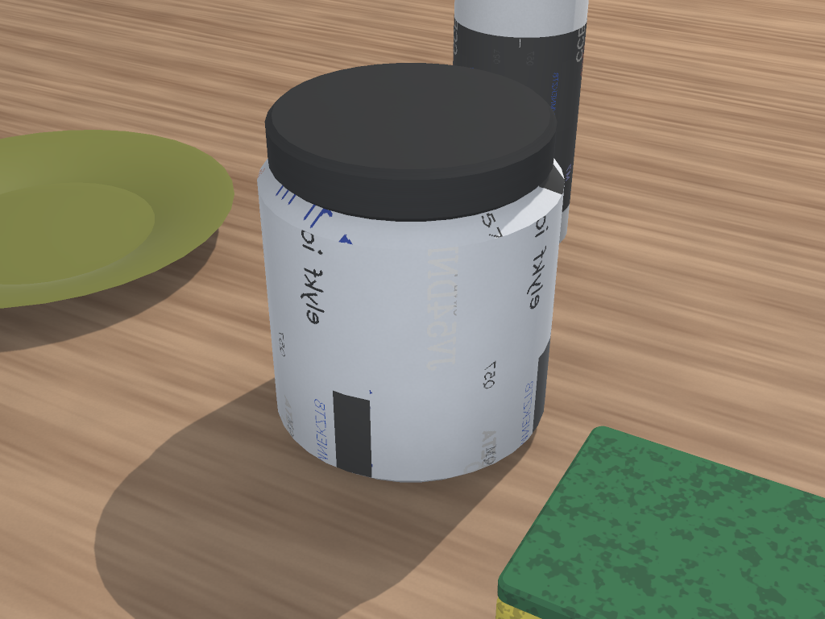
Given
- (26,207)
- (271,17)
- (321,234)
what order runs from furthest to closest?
(271,17) → (26,207) → (321,234)

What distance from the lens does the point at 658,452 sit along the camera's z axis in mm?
267

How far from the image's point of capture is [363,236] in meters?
0.265

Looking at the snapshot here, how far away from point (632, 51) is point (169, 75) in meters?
0.289

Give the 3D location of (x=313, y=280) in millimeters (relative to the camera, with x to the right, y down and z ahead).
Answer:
(-27, -8, 278)

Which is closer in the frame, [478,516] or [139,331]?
[478,516]

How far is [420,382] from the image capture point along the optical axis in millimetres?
286

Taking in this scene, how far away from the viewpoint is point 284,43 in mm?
662

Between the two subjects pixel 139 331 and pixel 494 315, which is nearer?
pixel 494 315

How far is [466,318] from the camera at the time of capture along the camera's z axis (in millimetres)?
278

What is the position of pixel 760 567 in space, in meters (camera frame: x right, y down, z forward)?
(0.080, 0.059, 0.234)

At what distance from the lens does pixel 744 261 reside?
42.8 cm

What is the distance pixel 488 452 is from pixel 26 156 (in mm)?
297

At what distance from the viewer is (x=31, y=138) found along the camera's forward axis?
1.631 feet

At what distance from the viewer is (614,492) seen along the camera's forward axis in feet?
0.835

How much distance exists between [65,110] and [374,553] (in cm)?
37.7

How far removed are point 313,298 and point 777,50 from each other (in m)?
0.481

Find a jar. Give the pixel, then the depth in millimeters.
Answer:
(411, 266), 266 millimeters
